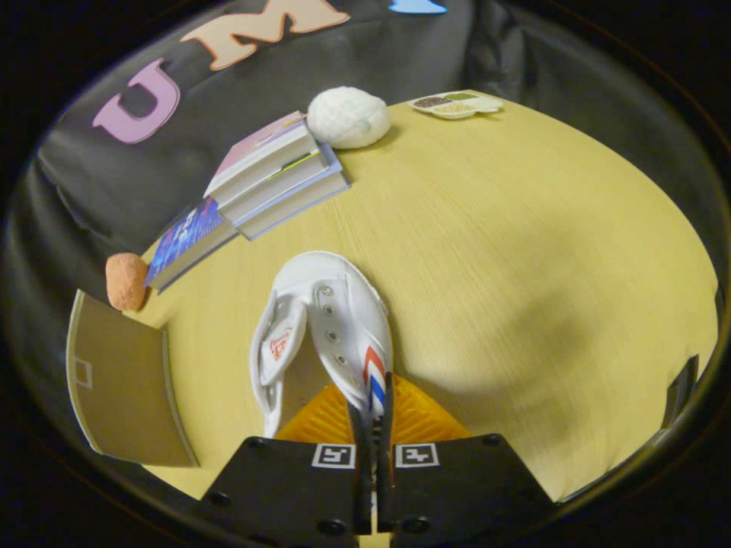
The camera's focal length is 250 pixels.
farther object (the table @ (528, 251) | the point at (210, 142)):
point at (210, 142)
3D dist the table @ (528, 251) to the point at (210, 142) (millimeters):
753
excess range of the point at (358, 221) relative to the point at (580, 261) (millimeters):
114
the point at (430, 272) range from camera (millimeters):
199
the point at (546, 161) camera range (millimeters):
225
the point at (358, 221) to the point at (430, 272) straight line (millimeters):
111
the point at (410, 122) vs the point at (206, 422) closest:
point at (206, 422)
